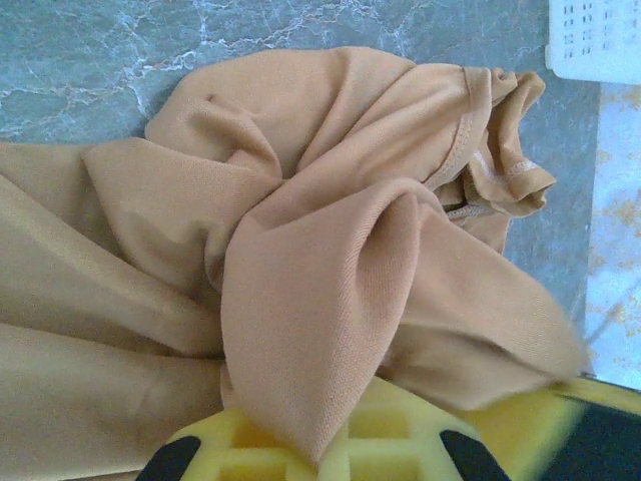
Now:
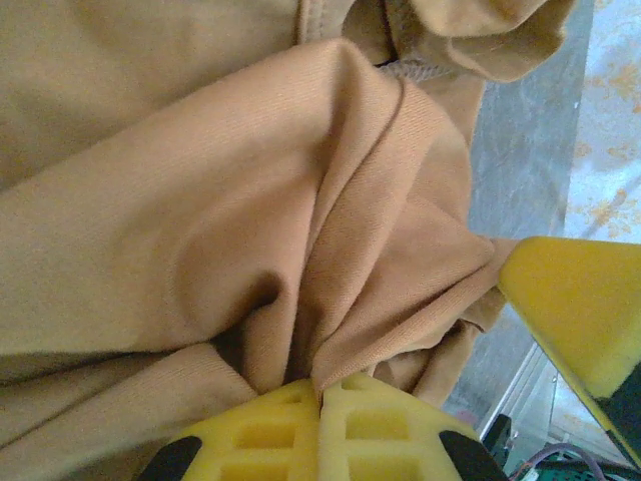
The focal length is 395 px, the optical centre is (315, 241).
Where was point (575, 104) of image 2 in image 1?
[585, 227]
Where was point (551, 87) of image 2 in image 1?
[564, 214]
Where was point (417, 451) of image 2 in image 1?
on the gripper
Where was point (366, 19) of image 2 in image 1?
[460, 186]
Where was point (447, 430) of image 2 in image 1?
on the gripper
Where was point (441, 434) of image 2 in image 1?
on the gripper
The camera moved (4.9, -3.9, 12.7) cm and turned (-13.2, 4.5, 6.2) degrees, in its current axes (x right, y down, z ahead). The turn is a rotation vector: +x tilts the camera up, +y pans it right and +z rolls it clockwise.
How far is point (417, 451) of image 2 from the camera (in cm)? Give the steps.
Same point in image 1: it moves with the camera, so can't triangulate
Estimated depth ≈ 5.8 cm
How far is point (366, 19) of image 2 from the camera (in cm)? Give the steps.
Same point in image 1: (460, 186)
Lens distortion: small
Without the rotation = (460, 186) rotated by (13.2, -4.5, -6.2) degrees = (422, 76)
Parallax in y = 76 - 19 = 57 px
Pixels from centre = 76 - 241 = -165 px
Depth = (focal length * move down - pixels from centre * move ahead) / parallax = (395 * (-3.9) - (-165) * 12.7) / 57 = (-1540.5 - (-2095.5)) / 57 = 555 / 57 = 9.7 cm
